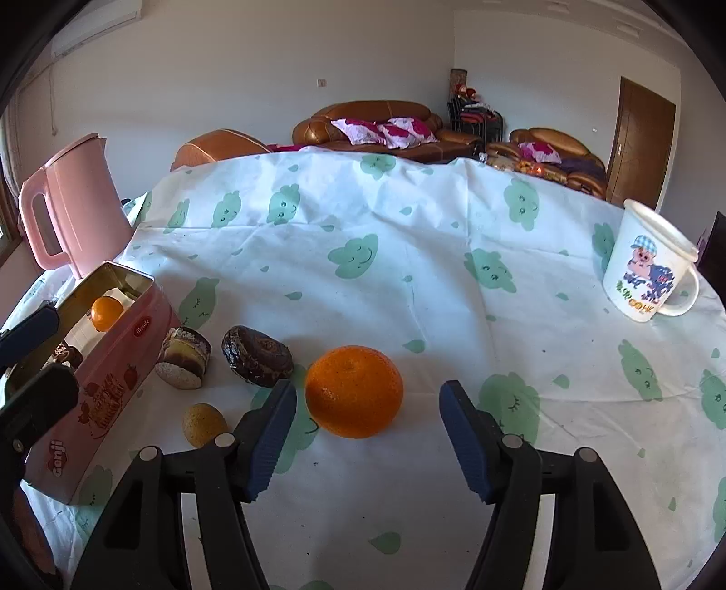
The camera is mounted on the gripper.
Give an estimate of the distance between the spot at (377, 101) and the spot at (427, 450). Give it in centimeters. 331.3
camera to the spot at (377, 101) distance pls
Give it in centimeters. 241.6
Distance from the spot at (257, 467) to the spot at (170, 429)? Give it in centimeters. 11.0
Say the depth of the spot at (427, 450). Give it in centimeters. 12.4
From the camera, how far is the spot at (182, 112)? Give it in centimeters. 140.7
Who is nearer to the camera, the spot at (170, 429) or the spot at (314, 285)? spot at (170, 429)
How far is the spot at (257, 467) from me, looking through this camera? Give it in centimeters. 6.8
